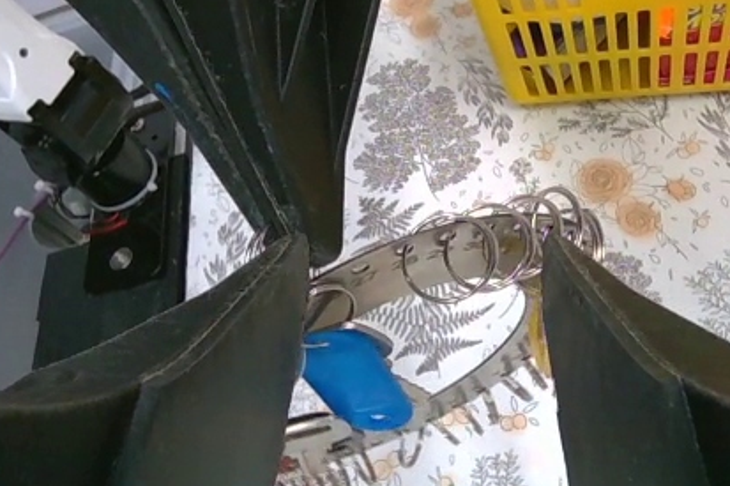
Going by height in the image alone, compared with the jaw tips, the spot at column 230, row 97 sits higher.
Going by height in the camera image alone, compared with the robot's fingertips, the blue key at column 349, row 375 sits lower.
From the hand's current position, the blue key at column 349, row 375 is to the left.
